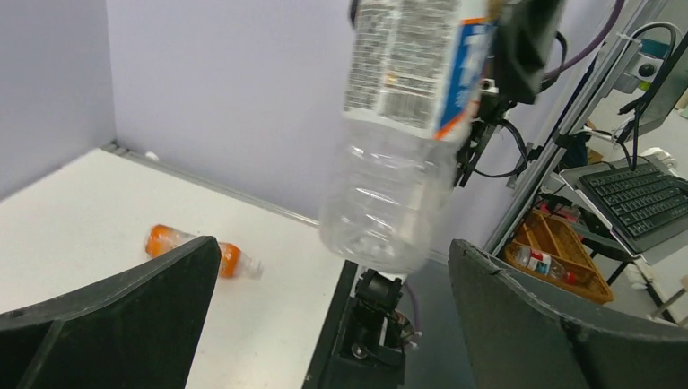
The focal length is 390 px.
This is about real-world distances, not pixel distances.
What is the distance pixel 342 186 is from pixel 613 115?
74.7 cm

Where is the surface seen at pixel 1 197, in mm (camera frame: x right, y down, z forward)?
(-700, 6, 787)

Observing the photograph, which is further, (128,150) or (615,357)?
(128,150)

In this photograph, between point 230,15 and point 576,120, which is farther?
point 230,15

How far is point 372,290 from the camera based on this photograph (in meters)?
0.670

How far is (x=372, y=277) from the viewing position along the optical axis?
676 mm

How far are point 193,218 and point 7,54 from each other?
448mm

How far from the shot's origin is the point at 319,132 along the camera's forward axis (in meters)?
0.923

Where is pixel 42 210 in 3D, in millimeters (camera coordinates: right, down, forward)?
(-621, 32, 793)

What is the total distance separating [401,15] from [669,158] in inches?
57.14

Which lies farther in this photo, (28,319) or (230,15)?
(230,15)

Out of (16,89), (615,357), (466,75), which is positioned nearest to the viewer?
(615,357)

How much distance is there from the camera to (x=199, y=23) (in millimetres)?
860

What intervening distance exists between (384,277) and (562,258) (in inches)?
26.97

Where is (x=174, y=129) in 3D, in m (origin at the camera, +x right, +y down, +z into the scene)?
(-0.441, -0.169, 1.011)

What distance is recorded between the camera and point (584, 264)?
3.525 feet

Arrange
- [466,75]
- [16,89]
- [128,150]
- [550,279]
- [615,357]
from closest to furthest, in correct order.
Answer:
[615,357], [466,75], [16,89], [550,279], [128,150]

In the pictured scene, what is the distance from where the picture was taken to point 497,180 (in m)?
0.915

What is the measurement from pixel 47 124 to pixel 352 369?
0.818 meters

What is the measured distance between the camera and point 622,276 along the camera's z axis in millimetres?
2579

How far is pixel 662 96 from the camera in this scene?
1.957 ft

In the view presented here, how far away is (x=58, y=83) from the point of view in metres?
0.829

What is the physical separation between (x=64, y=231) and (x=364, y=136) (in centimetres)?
81.8
